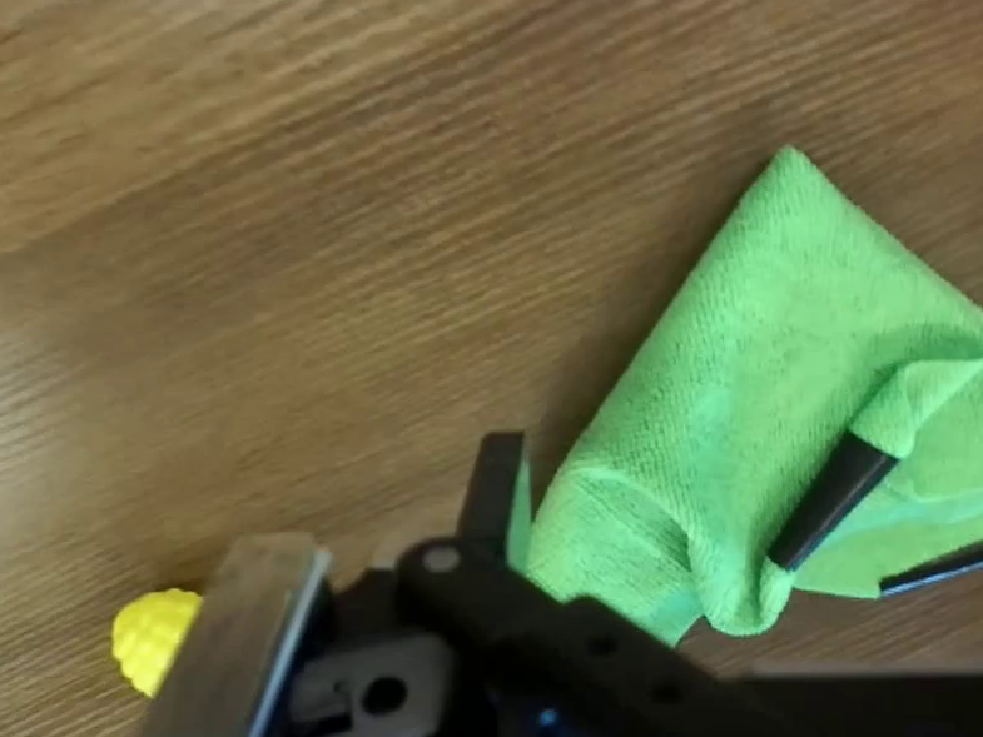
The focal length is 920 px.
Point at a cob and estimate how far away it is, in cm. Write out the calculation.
Pixel: (152, 640)
Opposite edges: (124, 678), (169, 589)
Apparent size = √((169 - 124)² + (678 - 589)²) = 100 px
Real size ≈ 2.9 cm
Distance from the camera = focal length · real size / apparent size = 920 · 2.9 / 100 = 26.7 cm
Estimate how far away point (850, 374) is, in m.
0.296
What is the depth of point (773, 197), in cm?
26.2
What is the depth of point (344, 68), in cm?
24.3
